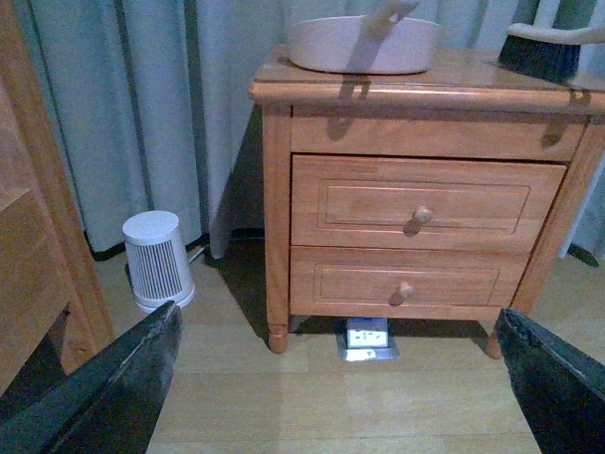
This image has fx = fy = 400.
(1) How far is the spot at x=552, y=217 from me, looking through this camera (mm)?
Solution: 573 millimeters
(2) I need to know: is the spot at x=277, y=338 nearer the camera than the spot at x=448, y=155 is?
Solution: No
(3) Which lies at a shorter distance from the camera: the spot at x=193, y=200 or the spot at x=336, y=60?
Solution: The spot at x=336, y=60
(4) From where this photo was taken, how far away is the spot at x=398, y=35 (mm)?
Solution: 495 millimeters
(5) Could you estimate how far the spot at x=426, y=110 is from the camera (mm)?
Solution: 497 millimeters
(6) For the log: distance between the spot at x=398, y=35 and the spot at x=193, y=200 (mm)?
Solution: 563 millimeters
